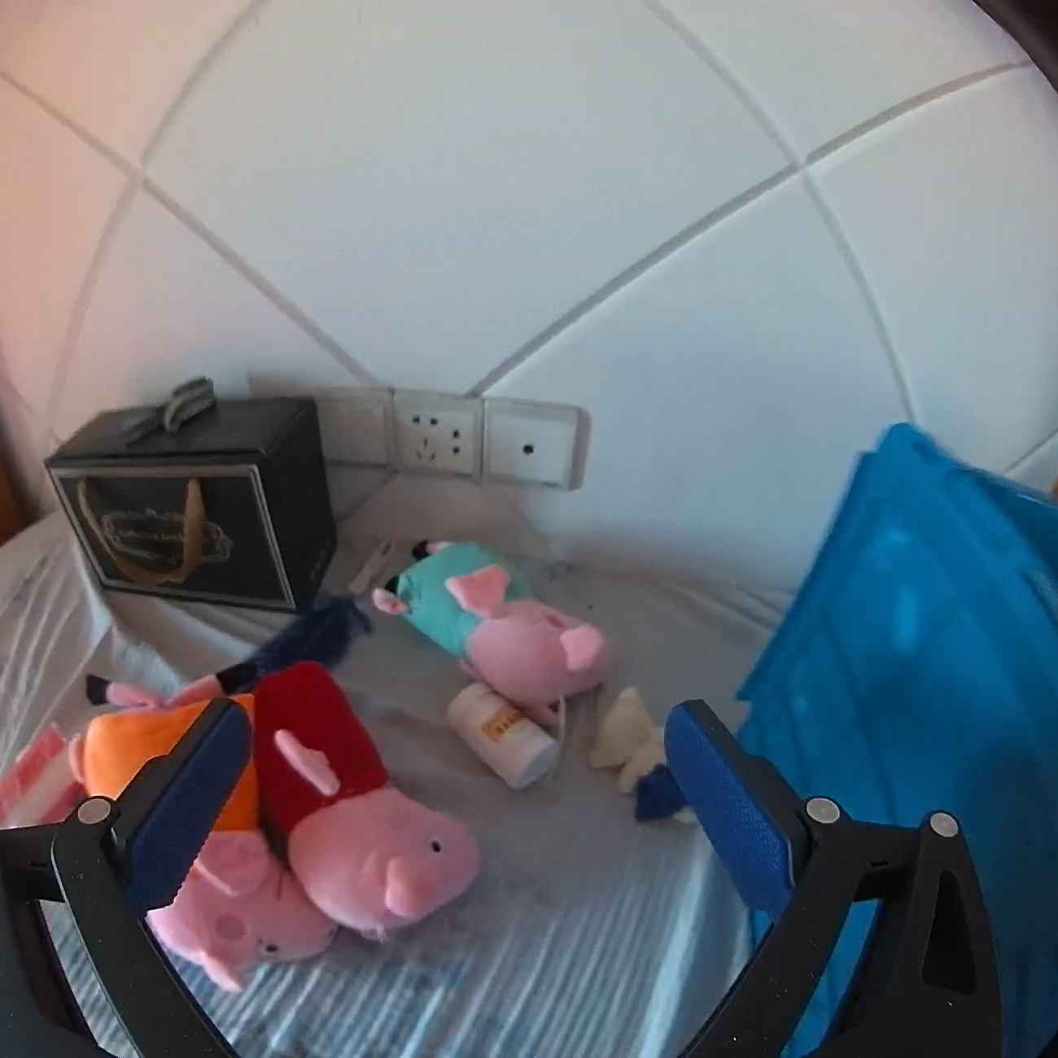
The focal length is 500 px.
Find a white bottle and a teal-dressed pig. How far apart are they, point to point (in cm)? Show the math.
White bottle: at (506, 733), depth ≈ 31.9 cm
Teal-dressed pig: at (502, 623), depth ≈ 34.6 cm
Offset in the image plane ≈ 7.1 cm
Depth offset = 34.6 - 31.9 = 2.7 cm
Straight-line distance = sqrt(offset in the image plane^2 + depth offset^2) = sqrt(7.1^2 + 2.7^2) = 7.6 cm
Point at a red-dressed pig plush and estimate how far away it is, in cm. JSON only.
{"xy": [364, 815], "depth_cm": 24.2}
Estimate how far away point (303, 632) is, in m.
0.42
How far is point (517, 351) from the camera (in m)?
0.38
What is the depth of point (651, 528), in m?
0.46
